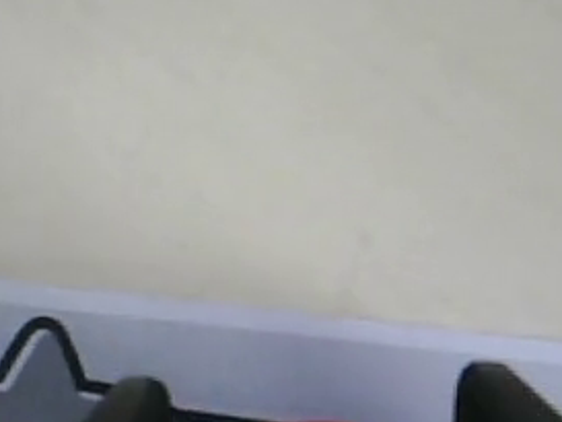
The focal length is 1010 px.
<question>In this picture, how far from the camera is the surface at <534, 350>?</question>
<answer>approximately 7.0 inches</answer>
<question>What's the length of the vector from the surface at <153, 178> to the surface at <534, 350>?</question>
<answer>approximately 2.9 inches</answer>
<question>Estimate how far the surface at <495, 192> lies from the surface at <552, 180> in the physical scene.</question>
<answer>approximately 0.4 inches</answer>
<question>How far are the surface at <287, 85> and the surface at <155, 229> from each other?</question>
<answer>approximately 1.4 inches</answer>
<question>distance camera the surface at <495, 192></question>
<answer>approximately 7.1 inches</answer>
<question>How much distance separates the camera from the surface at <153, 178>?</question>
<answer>approximately 7.2 inches</answer>
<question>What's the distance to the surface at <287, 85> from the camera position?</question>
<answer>approximately 7.3 inches</answer>
